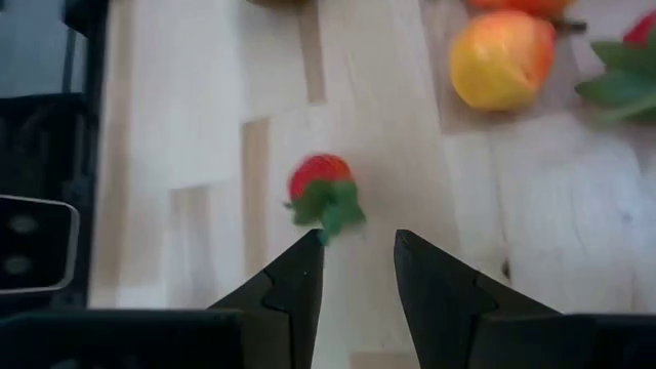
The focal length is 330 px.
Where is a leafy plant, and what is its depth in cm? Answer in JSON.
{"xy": [620, 90], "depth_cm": 10.1}
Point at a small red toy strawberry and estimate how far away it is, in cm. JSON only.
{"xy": [322, 183], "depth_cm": 11.8}
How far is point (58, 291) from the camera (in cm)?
16.3
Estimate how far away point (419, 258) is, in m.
0.082
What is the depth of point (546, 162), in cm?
10.9
